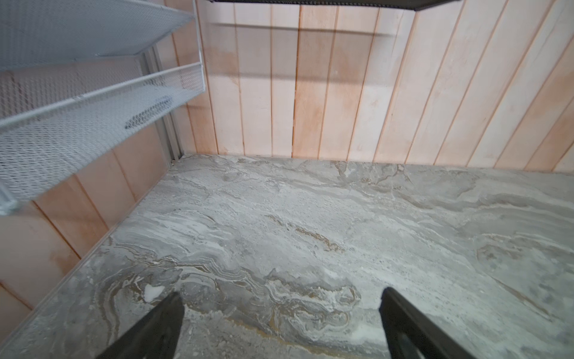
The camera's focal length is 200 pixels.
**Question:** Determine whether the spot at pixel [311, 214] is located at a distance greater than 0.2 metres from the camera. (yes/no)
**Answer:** yes

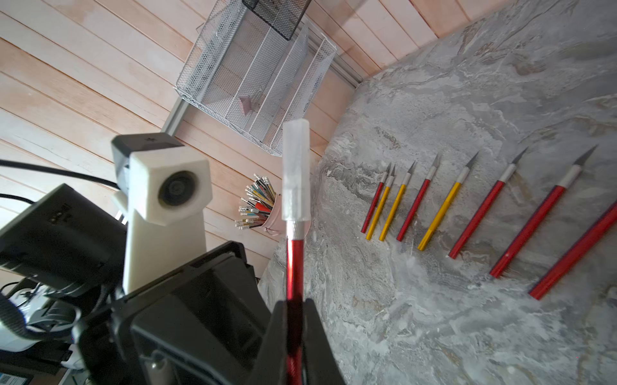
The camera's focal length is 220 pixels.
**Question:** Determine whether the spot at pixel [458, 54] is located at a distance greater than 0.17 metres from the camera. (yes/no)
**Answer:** yes

